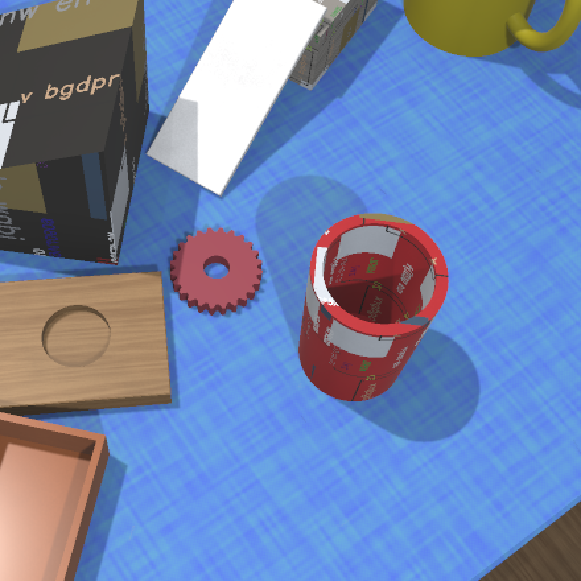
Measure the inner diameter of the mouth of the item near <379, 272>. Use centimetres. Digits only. 5
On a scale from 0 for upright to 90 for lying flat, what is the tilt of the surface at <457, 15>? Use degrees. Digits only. 0
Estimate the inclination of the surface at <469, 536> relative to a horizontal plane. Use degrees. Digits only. 0
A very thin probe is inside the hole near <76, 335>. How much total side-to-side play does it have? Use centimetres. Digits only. 3
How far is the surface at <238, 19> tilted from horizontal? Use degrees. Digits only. 27
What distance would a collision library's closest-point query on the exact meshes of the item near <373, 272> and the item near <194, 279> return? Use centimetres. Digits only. 3
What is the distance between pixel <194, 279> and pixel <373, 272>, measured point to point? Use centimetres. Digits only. 9
